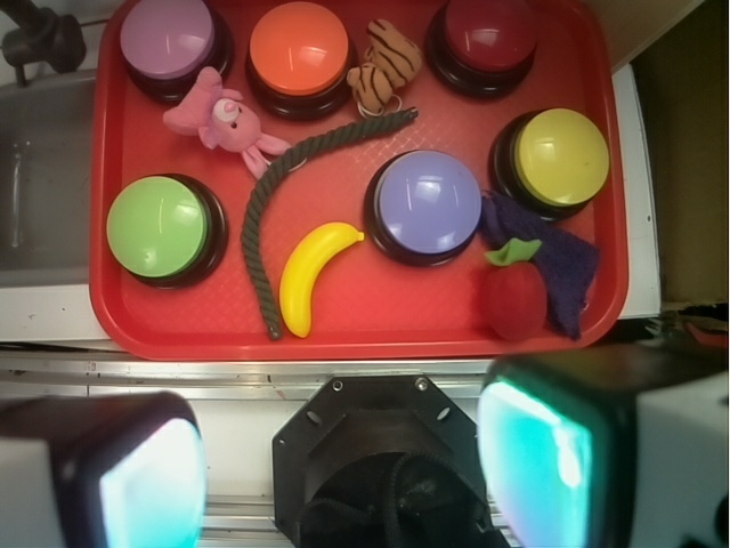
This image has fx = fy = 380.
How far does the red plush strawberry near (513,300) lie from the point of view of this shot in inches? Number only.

10.0

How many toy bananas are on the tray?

One

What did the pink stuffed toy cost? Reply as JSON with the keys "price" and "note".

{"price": null, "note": "The price can't be told from the photo."}

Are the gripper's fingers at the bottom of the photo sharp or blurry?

Blurry

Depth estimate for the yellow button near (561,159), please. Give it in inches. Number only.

10.5

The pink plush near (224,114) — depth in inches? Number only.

10.2

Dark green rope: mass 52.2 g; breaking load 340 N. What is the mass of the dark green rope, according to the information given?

52.2 g

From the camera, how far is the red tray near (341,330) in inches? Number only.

11.4

